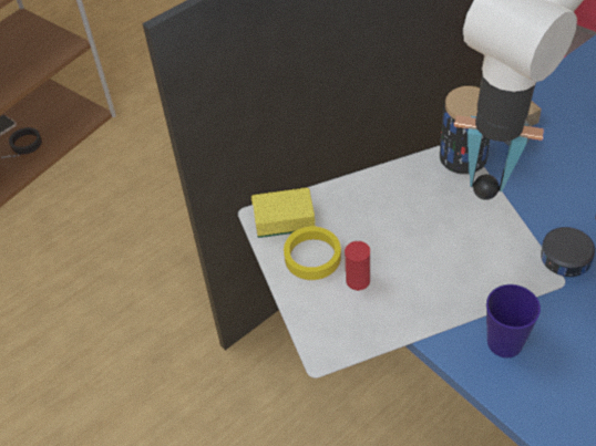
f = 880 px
Based on this photo, what's the distance between the can at (567, 251) and the ball at (485, 187)? -> 0.23 m
Please tell me the depth of the sponge at (283, 213) as seen from the camera. -> 1.50 m
Find the depth of the ball at (485, 187). -> 1.29 m
What's the camera-distance offset of the surface at (67, 131) beyond the surface at (584, 249)? -> 1.37 m
What depth does the camera see the surface at (322, 407) at? -> 2.13 m
Compute the norm of the vector from the surface at (584, 249) to the sponge at (283, 213). -> 0.50 m
Let me know how far beyond the can at (567, 251) the surface at (432, 141) sits along the viewing direction. -> 0.94 m
